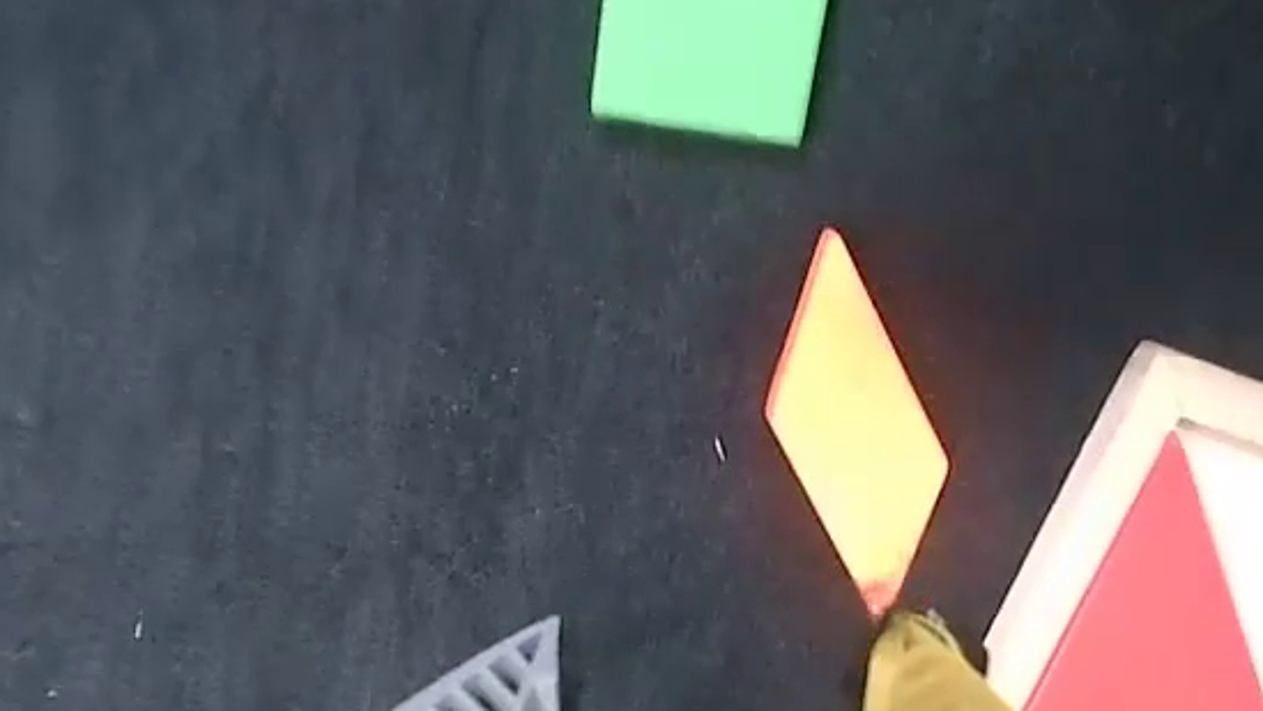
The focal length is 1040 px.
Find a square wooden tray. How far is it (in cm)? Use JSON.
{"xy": [1073, 507], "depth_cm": 19.6}
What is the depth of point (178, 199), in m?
0.179
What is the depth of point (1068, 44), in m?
0.170
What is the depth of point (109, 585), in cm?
20.4
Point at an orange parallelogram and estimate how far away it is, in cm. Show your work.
Location: (854, 424)
Endpoints: (785, 455), (916, 393)
Apparent span = √((916 - 785)² + (455 - 393)²) = 145 px
Actual span ≈ 2.6 cm
Distance = focal length · actual span / apparent span = 1040 · 2.6 / 145 = 18.6 cm
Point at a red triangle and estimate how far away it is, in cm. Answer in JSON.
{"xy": [1153, 620], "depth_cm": 20.3}
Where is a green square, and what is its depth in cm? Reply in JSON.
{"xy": [716, 40], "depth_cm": 16.2}
